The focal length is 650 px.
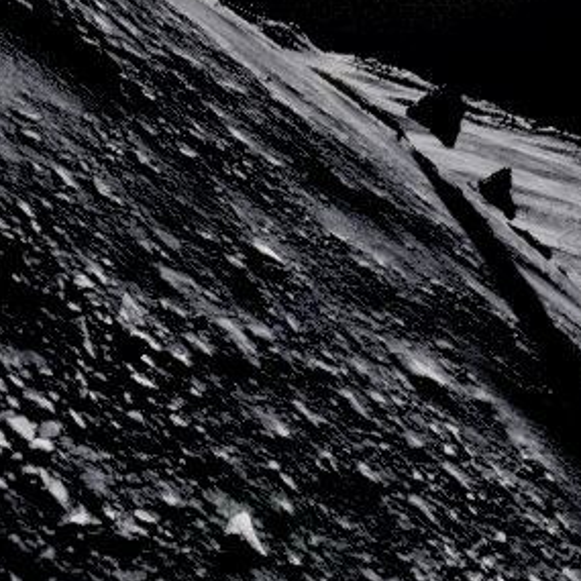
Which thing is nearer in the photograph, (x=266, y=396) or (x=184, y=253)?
(x=266, y=396)

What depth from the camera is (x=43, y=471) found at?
920 millimetres

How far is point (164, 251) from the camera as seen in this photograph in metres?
1.49

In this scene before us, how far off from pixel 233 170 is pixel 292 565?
4.37 ft

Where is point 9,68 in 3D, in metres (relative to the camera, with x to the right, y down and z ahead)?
(-0.72, -0.57, 1.62)

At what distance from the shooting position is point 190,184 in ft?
6.03

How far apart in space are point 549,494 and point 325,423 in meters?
0.87

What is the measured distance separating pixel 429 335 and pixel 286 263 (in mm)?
625

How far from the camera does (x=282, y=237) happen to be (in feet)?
6.55

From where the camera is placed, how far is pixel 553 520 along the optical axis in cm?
183

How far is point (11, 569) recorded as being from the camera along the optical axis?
2.66 feet

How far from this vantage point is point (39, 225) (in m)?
1.27

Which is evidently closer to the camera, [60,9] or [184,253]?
[184,253]

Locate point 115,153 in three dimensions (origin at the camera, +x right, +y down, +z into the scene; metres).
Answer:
(-0.45, -0.36, 1.67)

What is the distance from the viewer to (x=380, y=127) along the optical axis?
581cm

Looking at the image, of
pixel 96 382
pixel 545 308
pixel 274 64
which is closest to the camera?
pixel 96 382

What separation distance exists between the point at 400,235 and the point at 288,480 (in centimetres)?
183

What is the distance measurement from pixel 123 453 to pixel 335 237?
1412 mm

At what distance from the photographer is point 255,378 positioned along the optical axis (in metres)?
1.38

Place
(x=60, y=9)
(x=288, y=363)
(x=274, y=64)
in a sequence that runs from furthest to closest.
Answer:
(x=274, y=64) > (x=60, y=9) > (x=288, y=363)

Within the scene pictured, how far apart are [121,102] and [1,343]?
1.12 meters

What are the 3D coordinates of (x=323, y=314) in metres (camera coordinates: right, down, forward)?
(0.09, 0.05, 1.80)
